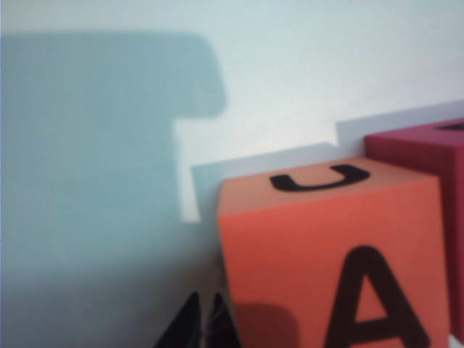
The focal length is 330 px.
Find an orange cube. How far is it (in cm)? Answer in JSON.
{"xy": [334, 249], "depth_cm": 7.8}
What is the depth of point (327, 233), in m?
0.078
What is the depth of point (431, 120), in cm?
12.3
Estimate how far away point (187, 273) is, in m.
0.130
